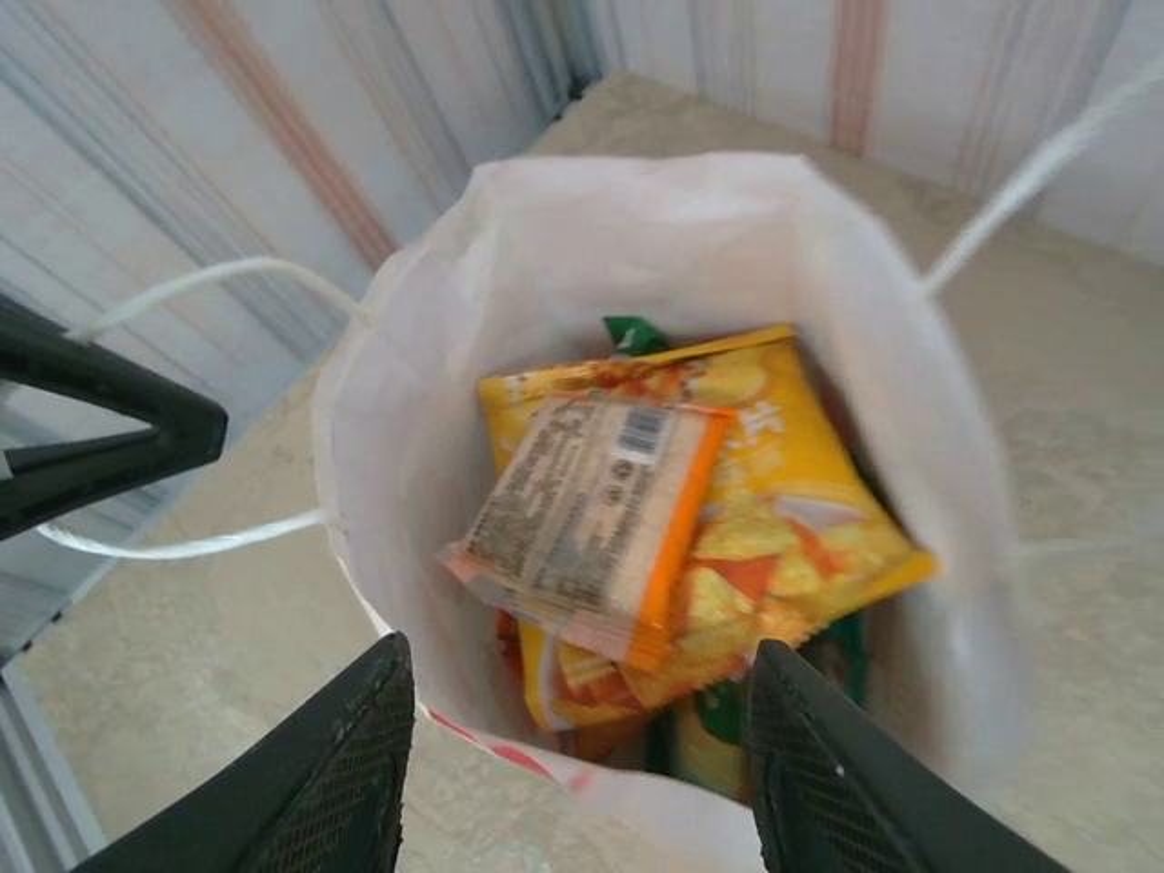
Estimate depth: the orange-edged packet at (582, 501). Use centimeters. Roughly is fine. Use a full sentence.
Seen from the camera, the orange-edged packet at (582, 501) lies at a depth of 25 cm.
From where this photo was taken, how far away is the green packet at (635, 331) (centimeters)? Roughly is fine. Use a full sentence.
Relative to the camera, the green packet at (635, 331) sits at a depth of 33 cm.
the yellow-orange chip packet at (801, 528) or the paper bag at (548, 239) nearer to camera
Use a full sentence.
Of the yellow-orange chip packet at (801, 528) and the paper bag at (548, 239), the one in front from the camera's view is the yellow-orange chip packet.
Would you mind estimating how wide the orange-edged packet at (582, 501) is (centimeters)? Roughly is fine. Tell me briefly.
The orange-edged packet at (582, 501) measures 7 cm across.
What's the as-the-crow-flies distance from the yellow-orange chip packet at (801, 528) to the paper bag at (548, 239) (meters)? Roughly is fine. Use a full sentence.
The real-world distance between the yellow-orange chip packet at (801, 528) and the paper bag at (548, 239) is approximately 0.14 m.
